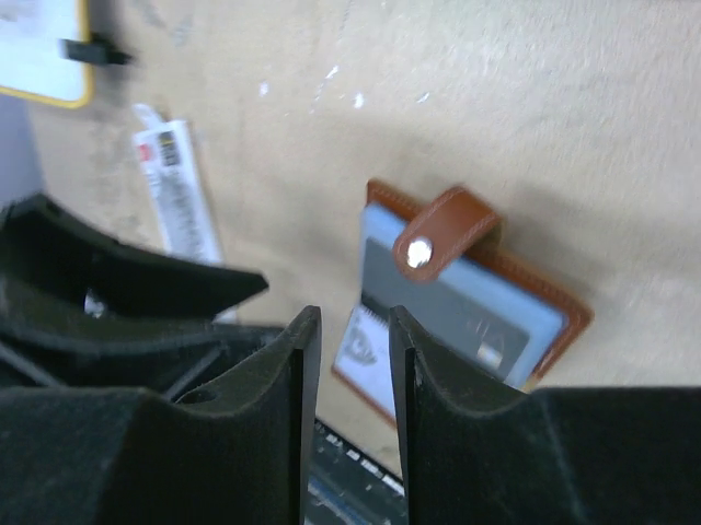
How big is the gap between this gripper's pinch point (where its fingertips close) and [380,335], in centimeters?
9.5

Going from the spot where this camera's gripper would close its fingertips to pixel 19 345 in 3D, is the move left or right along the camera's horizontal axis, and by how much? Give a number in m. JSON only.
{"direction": "left", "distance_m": 0.115}

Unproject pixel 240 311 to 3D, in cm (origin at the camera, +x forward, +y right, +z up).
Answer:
(34.9, -9.5, -3.5)

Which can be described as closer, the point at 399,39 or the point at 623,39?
the point at 623,39

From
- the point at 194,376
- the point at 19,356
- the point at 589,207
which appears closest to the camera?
the point at 19,356

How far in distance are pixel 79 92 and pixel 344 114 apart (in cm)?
24.5

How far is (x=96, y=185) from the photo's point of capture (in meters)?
0.443

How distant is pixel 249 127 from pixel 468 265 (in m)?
0.174

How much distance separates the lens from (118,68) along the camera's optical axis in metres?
0.346

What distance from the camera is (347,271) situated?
0.259 metres

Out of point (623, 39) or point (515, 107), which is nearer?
point (623, 39)

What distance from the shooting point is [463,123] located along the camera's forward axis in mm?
187

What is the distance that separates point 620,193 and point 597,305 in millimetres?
47

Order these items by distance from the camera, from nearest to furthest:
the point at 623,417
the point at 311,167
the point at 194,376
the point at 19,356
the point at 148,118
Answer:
the point at 623,417 → the point at 19,356 → the point at 194,376 → the point at 311,167 → the point at 148,118

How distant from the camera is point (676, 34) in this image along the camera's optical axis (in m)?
0.136

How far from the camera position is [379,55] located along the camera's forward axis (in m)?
0.202

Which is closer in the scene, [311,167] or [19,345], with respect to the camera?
[19,345]

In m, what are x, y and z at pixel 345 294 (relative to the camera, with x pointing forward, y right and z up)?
(0.267, -0.008, -0.016)

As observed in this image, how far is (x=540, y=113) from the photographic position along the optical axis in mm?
167

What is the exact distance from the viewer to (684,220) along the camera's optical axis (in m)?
0.150

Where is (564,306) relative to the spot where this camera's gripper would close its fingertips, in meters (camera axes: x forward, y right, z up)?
(0.014, 0.080, 0.001)

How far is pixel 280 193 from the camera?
274 mm

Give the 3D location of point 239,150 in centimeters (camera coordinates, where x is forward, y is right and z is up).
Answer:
(28.5, -7.9, 7.9)

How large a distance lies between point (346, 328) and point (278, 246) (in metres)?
0.073

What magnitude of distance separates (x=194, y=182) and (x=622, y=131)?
274 mm

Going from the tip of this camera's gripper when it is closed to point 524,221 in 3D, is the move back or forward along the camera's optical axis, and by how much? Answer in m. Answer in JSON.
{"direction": "forward", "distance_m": 0.035}
